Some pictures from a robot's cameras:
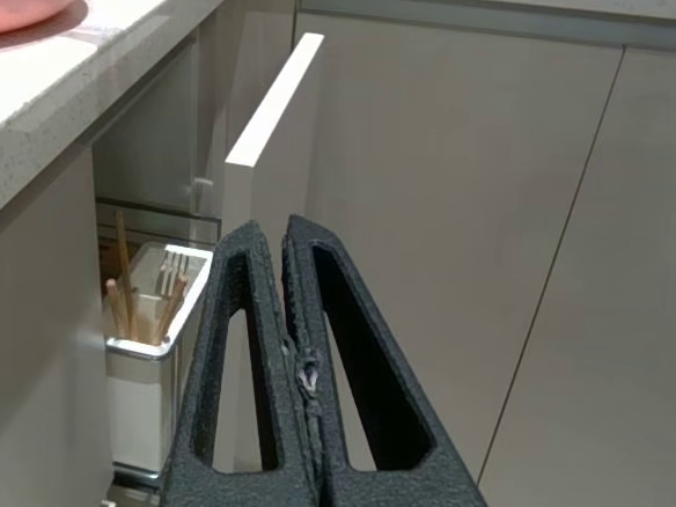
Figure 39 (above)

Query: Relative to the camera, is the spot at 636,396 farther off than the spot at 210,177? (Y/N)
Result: Y
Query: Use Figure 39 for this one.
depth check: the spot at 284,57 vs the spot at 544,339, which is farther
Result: The spot at 544,339
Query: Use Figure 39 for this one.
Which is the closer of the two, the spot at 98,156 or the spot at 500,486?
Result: The spot at 98,156
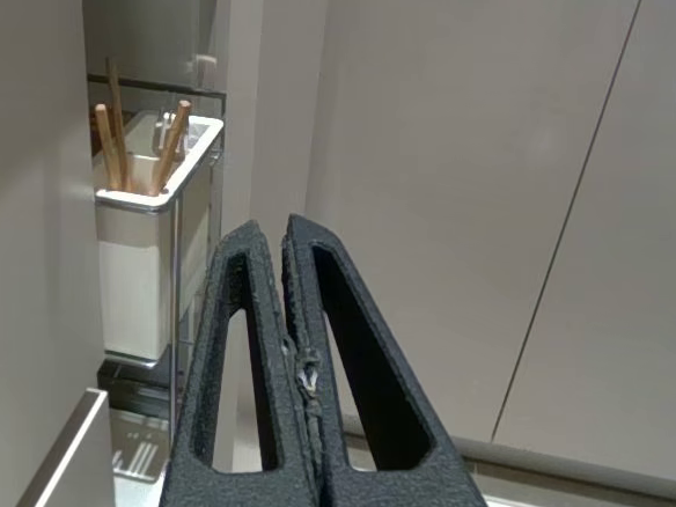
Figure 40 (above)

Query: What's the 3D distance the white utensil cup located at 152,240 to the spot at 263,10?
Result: 0.201 m
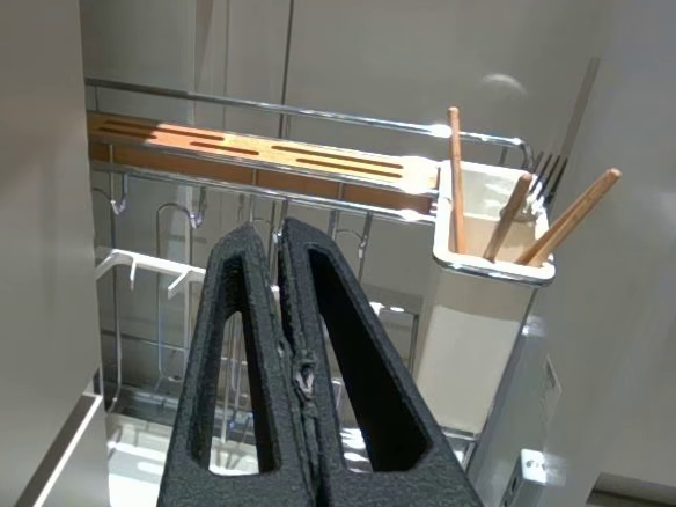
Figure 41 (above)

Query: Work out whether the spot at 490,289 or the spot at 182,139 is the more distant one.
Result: The spot at 182,139
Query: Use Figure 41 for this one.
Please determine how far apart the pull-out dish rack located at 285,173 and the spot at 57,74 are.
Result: 0.240 m
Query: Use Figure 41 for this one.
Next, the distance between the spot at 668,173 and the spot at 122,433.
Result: 0.637 m
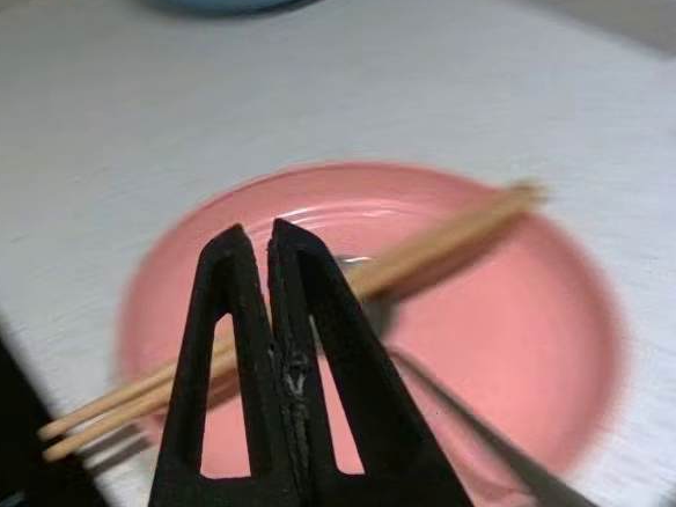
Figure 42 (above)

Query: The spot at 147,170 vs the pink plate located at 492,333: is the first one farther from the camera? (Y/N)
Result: Y
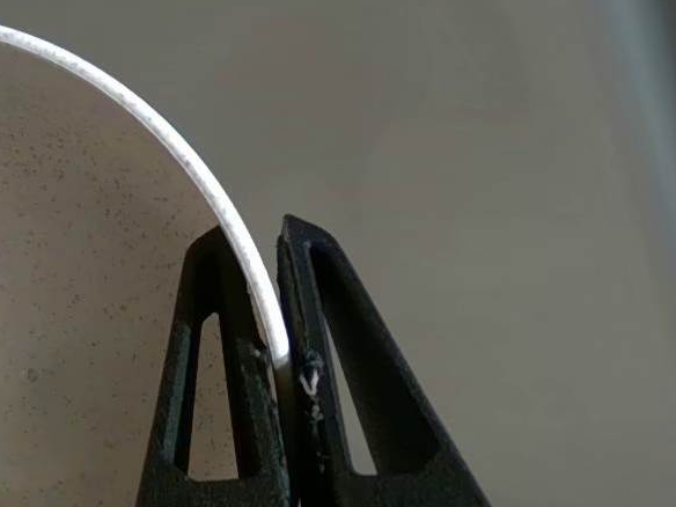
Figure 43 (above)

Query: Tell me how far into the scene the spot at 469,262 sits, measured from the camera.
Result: 0.270 m
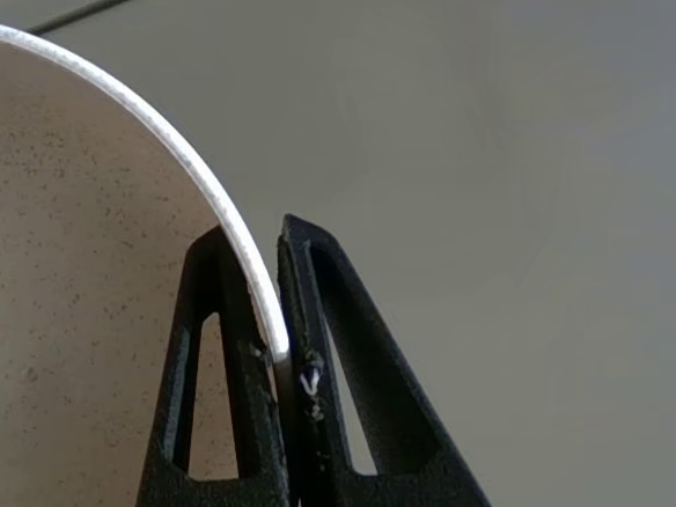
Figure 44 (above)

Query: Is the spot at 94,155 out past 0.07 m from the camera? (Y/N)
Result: Y
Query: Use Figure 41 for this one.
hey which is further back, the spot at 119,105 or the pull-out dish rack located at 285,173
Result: The spot at 119,105
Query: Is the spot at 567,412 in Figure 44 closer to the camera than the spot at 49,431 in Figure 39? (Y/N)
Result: Y
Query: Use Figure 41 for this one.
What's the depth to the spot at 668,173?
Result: 0.489 m
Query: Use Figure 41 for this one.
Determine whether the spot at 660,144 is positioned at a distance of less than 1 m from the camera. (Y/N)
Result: Y
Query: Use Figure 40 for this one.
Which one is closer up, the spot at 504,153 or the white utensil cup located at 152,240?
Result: The white utensil cup located at 152,240
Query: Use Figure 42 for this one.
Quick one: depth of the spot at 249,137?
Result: 0.439 m
